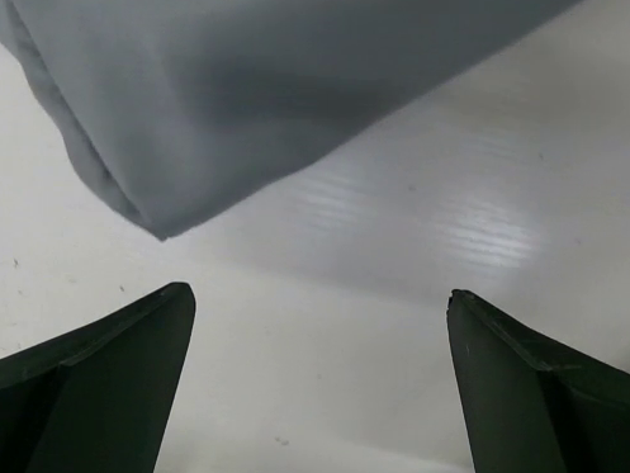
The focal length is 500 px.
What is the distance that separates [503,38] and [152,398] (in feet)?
0.513

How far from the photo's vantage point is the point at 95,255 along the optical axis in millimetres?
239

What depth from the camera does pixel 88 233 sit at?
23.3 cm

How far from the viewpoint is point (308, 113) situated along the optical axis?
0.192 meters

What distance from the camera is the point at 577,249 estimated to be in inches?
8.27

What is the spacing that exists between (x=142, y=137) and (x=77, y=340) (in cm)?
12.4

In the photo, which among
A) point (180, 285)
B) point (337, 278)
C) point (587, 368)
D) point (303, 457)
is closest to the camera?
point (587, 368)

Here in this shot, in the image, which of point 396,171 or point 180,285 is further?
point 396,171

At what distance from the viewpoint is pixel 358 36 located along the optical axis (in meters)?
0.173

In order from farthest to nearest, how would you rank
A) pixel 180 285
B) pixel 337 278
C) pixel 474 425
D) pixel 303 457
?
pixel 303 457
pixel 337 278
pixel 180 285
pixel 474 425

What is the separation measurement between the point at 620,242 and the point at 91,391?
209mm

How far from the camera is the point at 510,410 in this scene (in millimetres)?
93

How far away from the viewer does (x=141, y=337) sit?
0.112 meters

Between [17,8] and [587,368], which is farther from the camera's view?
[17,8]

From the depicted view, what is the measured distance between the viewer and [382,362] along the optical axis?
0.255 meters

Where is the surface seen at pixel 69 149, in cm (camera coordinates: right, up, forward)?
(-10.3, 3.7, 21.2)

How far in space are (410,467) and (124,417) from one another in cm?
23.7

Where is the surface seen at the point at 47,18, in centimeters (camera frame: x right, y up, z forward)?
(-9.8, 8.0, 18.5)

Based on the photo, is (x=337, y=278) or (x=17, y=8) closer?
(x=17, y=8)

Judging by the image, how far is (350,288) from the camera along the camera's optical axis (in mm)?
233

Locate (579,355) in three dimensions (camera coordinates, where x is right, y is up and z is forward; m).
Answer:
(0.050, -0.022, 0.090)

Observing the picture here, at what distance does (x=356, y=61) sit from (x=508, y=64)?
5.4cm

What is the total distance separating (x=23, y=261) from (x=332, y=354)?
0.159 m
